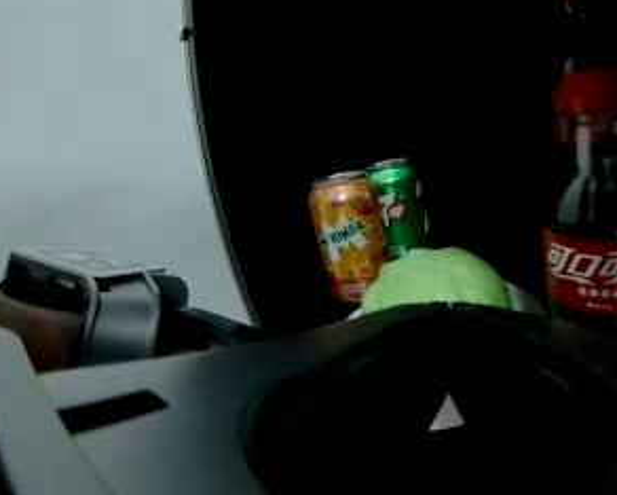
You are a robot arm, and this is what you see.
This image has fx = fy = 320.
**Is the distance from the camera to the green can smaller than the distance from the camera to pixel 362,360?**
no

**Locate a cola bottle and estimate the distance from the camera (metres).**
594,231, 0.08m

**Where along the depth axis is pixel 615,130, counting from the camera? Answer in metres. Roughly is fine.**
0.07

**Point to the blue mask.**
not in this picture

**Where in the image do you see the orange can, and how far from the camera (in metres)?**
343,231, 0.28m

